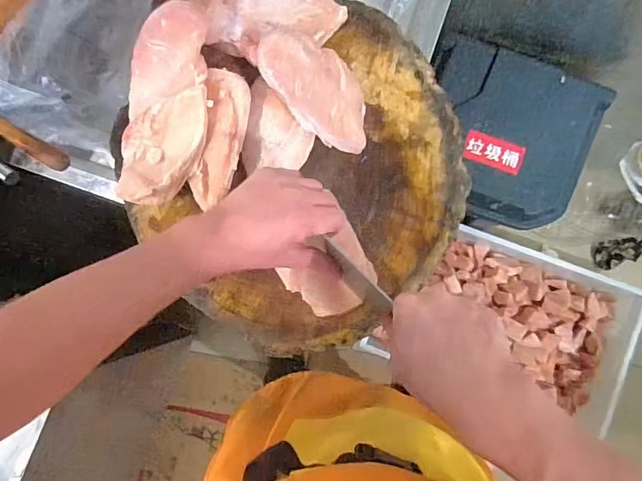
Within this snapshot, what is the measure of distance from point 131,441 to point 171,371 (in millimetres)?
262

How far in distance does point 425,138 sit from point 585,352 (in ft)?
3.455

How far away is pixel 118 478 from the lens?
1164 mm

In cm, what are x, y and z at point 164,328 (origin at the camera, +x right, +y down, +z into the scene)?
(-35.0, 19.6, 102.3)

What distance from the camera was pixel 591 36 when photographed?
2.947 feet

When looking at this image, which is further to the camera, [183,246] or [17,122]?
[17,122]

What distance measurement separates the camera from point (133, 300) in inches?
14.70

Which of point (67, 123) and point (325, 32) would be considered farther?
point (67, 123)

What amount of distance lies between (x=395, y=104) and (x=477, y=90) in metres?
0.494

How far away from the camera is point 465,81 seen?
985mm

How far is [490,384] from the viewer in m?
0.318

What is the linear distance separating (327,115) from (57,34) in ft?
1.517

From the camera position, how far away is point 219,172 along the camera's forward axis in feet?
1.787

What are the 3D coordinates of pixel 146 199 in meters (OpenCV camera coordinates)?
(-0.210, -0.050, 0.550)

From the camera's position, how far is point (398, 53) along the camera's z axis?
0.574 metres

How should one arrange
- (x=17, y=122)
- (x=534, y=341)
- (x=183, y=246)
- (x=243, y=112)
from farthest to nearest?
(x=534, y=341), (x=17, y=122), (x=243, y=112), (x=183, y=246)

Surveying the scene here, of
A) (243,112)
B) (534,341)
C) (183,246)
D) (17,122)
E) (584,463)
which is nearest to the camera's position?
(584,463)

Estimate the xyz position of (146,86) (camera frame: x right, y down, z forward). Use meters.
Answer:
(-0.208, -0.184, 0.547)

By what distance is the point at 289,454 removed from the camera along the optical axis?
43.4 cm

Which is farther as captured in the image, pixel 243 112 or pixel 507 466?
pixel 243 112

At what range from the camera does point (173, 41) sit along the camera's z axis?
0.523m

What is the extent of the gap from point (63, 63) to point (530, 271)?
3.921 ft

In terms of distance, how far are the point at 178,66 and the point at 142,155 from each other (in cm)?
11.0
